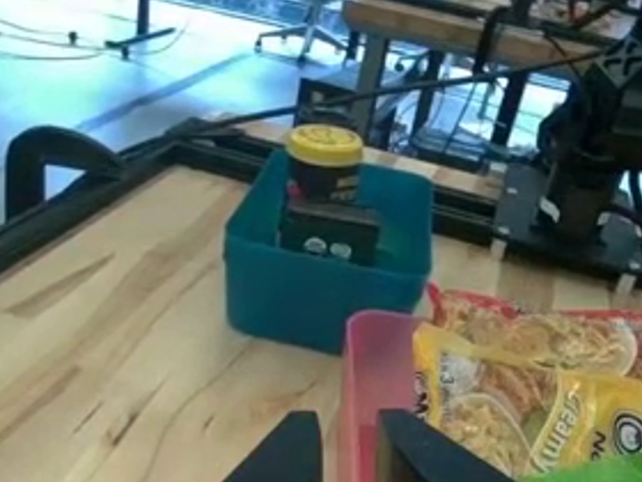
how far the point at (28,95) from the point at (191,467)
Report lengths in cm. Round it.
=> ~345 cm
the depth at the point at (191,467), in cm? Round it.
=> ~35 cm
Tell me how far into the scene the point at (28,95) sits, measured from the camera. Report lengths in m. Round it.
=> ~3.46 m
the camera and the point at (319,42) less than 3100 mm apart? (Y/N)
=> N
